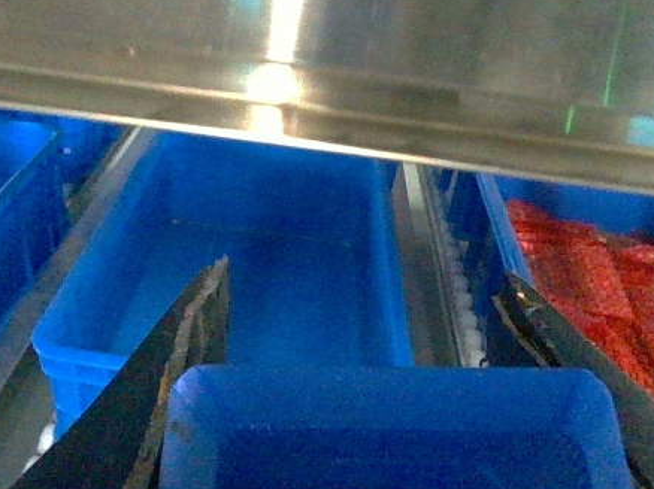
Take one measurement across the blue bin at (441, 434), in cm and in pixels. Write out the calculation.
Real span: about 4.8 cm
Endpoints: (166, 434), (618, 434)
Apparent span = 618 - 166 = 452 px
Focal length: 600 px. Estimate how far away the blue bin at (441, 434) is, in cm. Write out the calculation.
Depth = focal length * real span / apparent span = 600 * 4.8 / 452 = 6.4 cm
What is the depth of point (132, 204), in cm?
70.1
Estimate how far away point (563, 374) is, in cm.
6.8
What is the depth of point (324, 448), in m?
0.061
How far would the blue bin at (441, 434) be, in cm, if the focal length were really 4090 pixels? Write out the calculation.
Depth = focal length * real span / apparent span = 4090 * 4.8 / 452 = 43.4 cm
